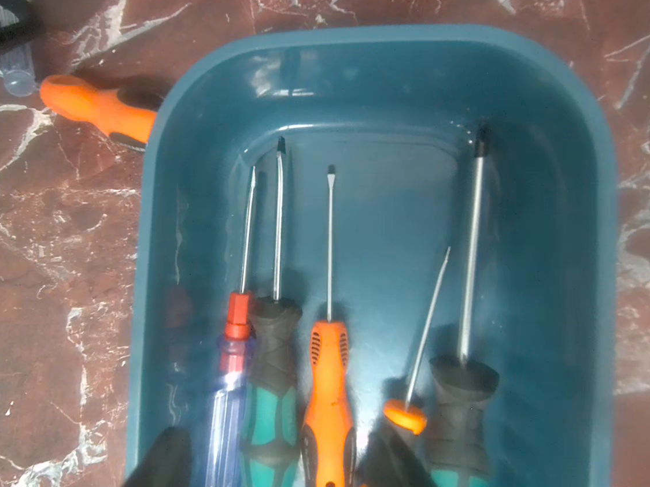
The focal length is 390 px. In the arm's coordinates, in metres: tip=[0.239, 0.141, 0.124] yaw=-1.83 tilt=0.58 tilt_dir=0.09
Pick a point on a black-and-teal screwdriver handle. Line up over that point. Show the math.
Black-and-teal screwdriver handle: pixel (464, 384)
Going straight down, the gripper lands at: (322, 352)
Gap right in the picture: about 0.062 m
Gap up in the picture: about -0.007 m
Picture right, in the arm's axes = (cos(yaw), sin(yaw)) = (cos(-1.83), sin(-1.83)) = (-0.256, -0.967)
Picture up, in the arm's axes = (-sin(yaw), cos(yaw)) = (0.967, -0.256)
Move = gap right * picture right + gap up * picture up = 0.062 * (-0.256, -0.967) + (-0.007) * (0.967, -0.256) = (-0.023, -0.058) m
Goal = tip + move = (0.239, 0.141) + (-0.023, -0.058) = (0.216, 0.083) m
Length of the move = sqrt((-0.023)^2 + (-0.058)^2) = 0.062 m
Lined up to begin with (within 0.02 m)? 0.062 >= 0.02, so no
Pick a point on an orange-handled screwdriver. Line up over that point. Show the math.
Orange-handled screwdriver: pixel (329, 420)
Going straight down, the gripper lands at: (322, 352)
Gap right in the picture: about 0.003 m
Gap up in the picture: about -0.028 m
Picture right, in the arm's axes = (cos(yaw), sin(yaw)) = (cos(-1.83), sin(-1.83)) = (-0.256, -0.967)
Picture up, in the arm's axes = (-sin(yaw), cos(yaw)) = (0.967, -0.256)
Move = gap right * picture right + gap up * picture up = 0.003 * (-0.256, -0.967) + (-0.028) * (0.967, -0.256) = (-0.028, 0.004) m
Goal = tip + move = (0.239, 0.141) + (-0.028, 0.004) = (0.211, 0.145) m
Length of the move = sqrt((-0.028)^2 + 0.004^2) = 0.028 m
Lined up to begin with (within 0.02 m)? 0.028 >= 0.02, so no
